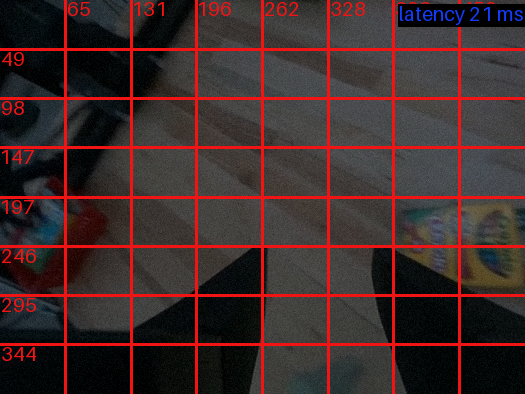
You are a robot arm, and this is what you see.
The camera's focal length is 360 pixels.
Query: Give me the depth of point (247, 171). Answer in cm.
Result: 47.5 centimeters
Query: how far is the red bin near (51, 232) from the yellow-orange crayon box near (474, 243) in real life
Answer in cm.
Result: 55.0 centimeters
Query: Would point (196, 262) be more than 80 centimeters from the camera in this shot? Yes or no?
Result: no
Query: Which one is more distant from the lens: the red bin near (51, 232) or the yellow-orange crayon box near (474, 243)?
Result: the red bin
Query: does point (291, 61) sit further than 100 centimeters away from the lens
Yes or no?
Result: no
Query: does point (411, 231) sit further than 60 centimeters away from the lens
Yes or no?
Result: no
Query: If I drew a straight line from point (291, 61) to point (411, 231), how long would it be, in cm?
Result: 28.9 centimeters
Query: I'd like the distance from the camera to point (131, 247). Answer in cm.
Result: 54.0 centimeters
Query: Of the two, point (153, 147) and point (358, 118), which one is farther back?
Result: point (153, 147)
